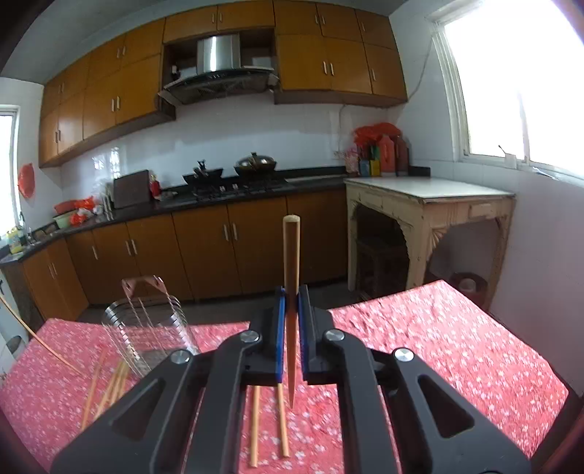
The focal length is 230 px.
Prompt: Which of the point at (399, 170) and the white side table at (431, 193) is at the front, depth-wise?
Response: The white side table at (431, 193).

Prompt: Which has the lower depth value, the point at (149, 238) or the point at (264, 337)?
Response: The point at (264, 337).

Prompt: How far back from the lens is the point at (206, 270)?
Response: 4.8 feet.

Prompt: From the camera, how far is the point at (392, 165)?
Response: 5.4 feet.

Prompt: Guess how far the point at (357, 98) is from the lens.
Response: 5.3 feet.

